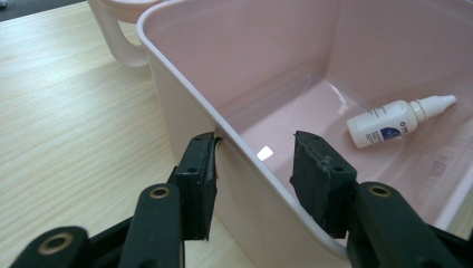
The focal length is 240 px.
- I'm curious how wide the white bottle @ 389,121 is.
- 30 millimeters
